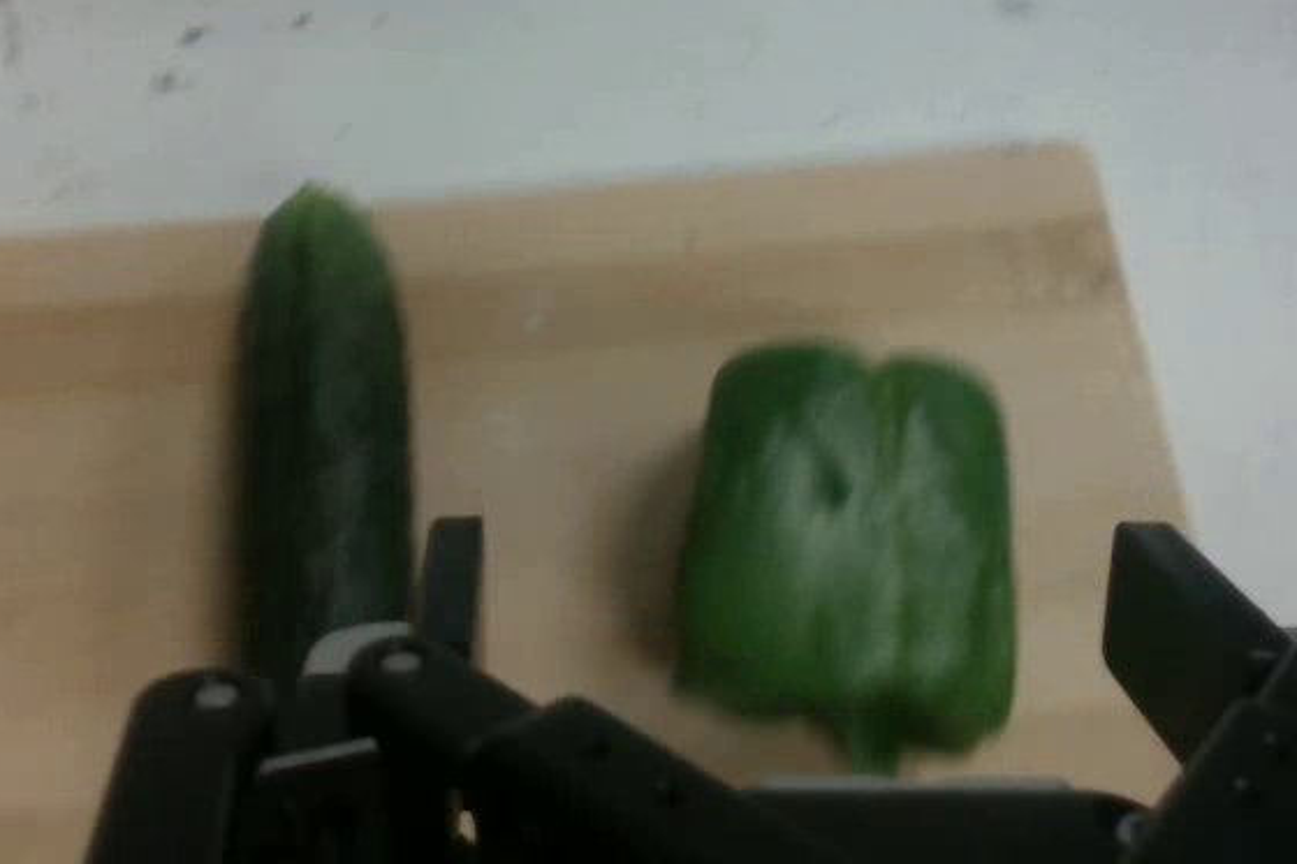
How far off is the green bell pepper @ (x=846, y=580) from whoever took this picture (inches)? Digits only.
10.2

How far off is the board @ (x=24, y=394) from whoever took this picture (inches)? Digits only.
13.3

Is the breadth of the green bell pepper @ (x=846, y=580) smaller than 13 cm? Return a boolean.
True

